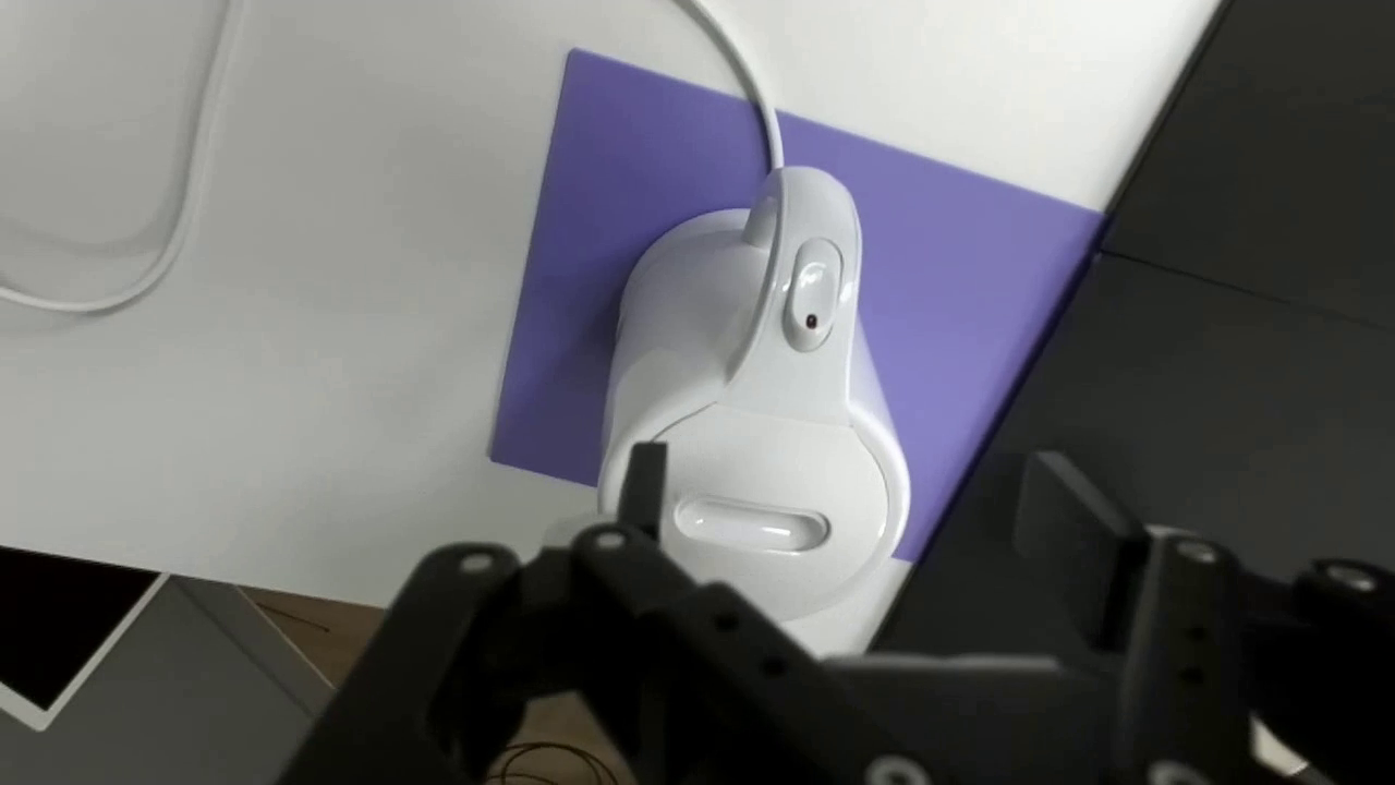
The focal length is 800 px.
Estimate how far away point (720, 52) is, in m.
0.396
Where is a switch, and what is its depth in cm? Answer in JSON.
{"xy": [816, 289], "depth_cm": 27.3}
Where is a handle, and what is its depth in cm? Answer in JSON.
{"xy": [811, 212], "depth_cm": 28.7}
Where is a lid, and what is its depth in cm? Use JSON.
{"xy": [774, 480], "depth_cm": 30.4}
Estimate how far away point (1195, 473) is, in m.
0.509
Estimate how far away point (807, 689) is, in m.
0.082
